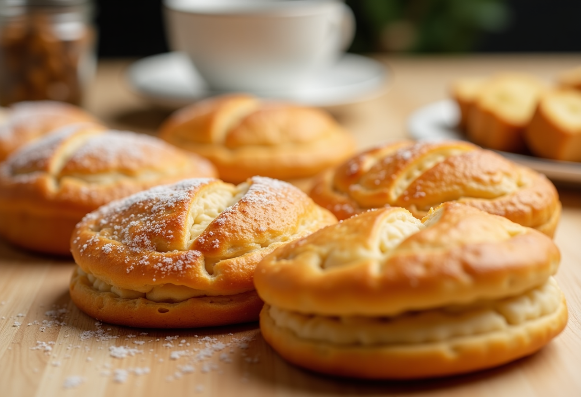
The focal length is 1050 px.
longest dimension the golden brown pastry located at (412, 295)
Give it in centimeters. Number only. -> 8.9
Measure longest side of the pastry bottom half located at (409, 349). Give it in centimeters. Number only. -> 8.8
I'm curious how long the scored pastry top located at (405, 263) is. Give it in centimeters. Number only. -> 9.3
